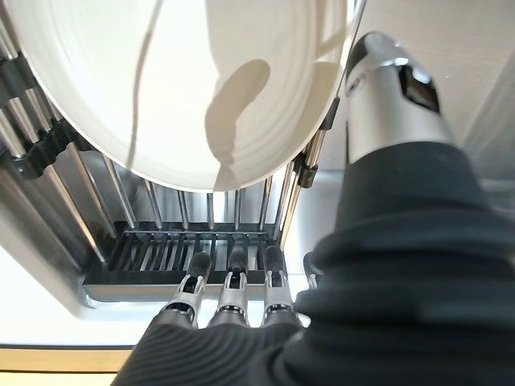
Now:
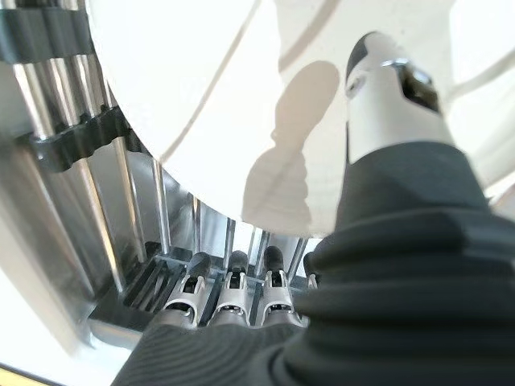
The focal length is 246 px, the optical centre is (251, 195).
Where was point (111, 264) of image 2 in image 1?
[91, 243]
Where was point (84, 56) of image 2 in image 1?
[31, 89]
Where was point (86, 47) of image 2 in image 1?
[31, 83]
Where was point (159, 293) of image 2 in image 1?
[136, 258]
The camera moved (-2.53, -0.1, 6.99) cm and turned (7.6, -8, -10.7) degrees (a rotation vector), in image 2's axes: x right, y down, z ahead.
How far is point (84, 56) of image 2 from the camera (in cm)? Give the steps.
In image 1: (31, 89)
Lens distortion: small
With the camera's turn undone = (31, 89) rotated by (-7.6, 8, 10.7) degrees = (112, 104)
Shift in y = 104 - 56 = 48 px
Pixels from centre = 104 - 195 = -91 px
Depth = (focal length * move down - pixels from centre * move ahead) / shift = (246 * (-0.1) - (-91) * 6.99) / 48 = (-24.6 - (-636.09)) / 48 = 611.49 / 48 = 12.7 cm
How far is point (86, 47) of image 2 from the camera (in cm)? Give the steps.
In image 1: (31, 83)
Lens distortion: small
With the camera's turn undone = (31, 83) rotated by (-7.6, 8, 10.7) degrees = (113, 99)
Shift in y = 99 - 47 = 52 px
Pixels from centre = 99 - 195 = -96 px
Depth = (focal length * move down - pixels from centre * move ahead) / shift = (246 * (-0.1) - (-96) * 6.99) / 52 = (-24.6 - (-671.04)) / 52 = 646.44 / 52 = 12.4 cm
